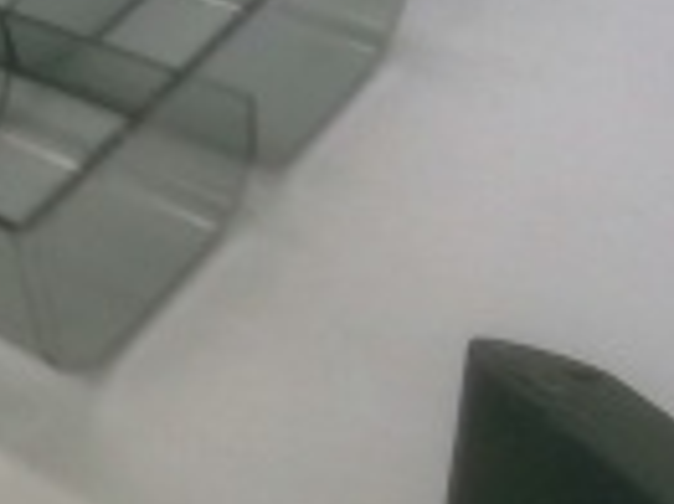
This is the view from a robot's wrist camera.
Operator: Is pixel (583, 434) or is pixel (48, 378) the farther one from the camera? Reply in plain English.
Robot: Pixel (48, 378).
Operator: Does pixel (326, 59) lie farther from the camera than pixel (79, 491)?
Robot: yes
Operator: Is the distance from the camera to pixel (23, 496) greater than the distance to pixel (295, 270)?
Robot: no
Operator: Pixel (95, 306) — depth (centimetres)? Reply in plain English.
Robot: Somewhere near 19.7 centimeters.
